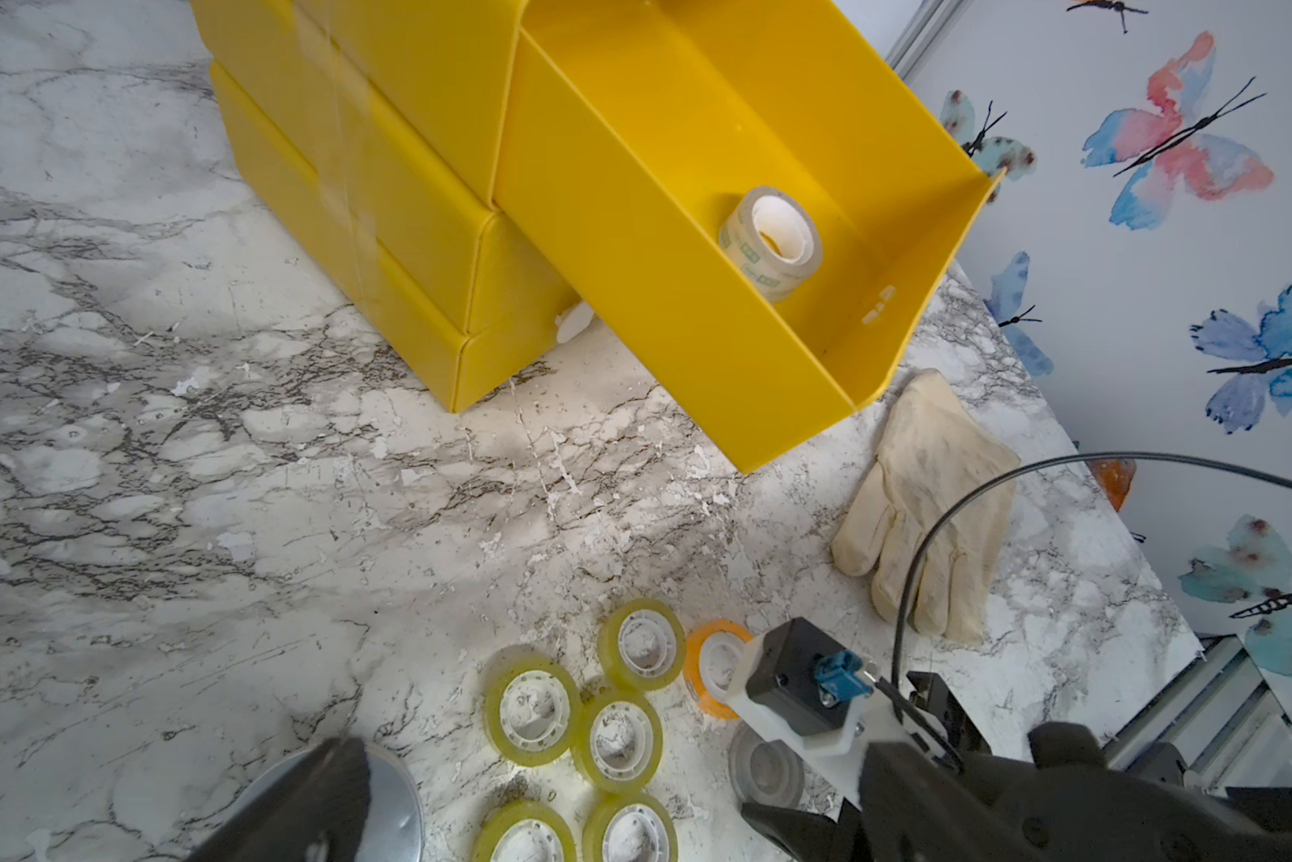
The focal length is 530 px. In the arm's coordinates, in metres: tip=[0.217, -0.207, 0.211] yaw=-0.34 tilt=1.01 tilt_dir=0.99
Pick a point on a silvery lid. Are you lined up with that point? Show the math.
Silvery lid: at (397, 825)
Going straight down, the gripper lands at: (468, 771)
Offset right in the image: about -0.032 m
Offset up in the image: about -0.015 m
Image right, in the arm's axes = (cos(yaw), sin(yaw)) = (cos(-0.34), sin(-0.34)) = (0.943, -0.333)
Image up, in the arm's axes = (-sin(yaw), cos(yaw)) = (0.333, 0.943)
Move = offset right * image right + offset up * image up = -0.032 * (0.943, -0.333) + (-0.015) * (0.333, 0.943) = (-0.035, -0.003) m
Target = tip + move = (0.217, -0.207) + (-0.035, -0.003) = (0.182, -0.210) m
Length of the move = sqrt((-0.035)^2 + (-0.003)^2) = 0.035 m
Lined up (within 0.02 m)? 0.035 >= 0.02, so no
